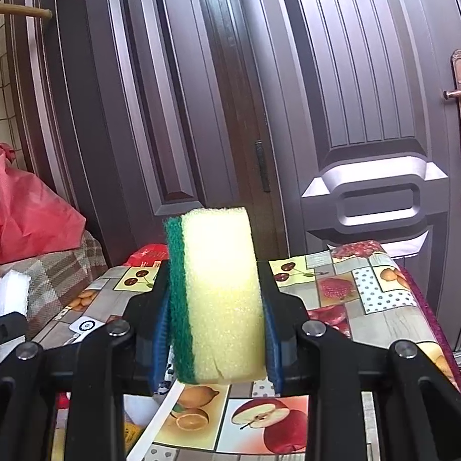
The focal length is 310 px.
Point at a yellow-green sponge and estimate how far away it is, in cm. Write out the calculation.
Position in the image: (216, 301)
Opposite edges: (170, 297), (260, 293)
Size in the image = √((260 − 170)² + (297 − 293)²) = 90 px
Physical size ≈ 2.5 cm
Distance from the camera = focal length × physical size ÷ size in the image = 310 × 2.5 ÷ 90 = 8.6 cm
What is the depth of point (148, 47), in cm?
99.0
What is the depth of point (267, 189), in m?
0.872
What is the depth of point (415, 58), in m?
0.754
